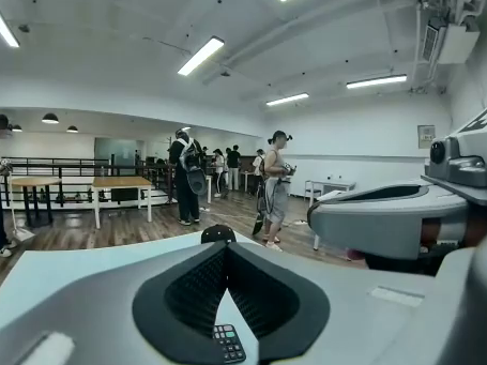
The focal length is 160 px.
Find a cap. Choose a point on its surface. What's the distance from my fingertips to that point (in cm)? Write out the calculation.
Where the fingertips would meet: at (237, 238), depth ~ 11.0 cm
Cap: at (219, 233), depth ~ 74.8 cm
Ahead = object depth - fingertip depth = 74.8 - 11.0 = 63.8 cm
Right of the fingertips ~ -4.0 cm
Down from the fingertips ~ 28.7 cm
Distance = sqrt(ahead**2 + right**2 + down**2) = sqrt(63.8**2 + (-4.0)**2 + 28.7**2) = 70.1 cm
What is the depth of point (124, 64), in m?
3.041
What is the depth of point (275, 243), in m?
2.228
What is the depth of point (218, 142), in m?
6.445
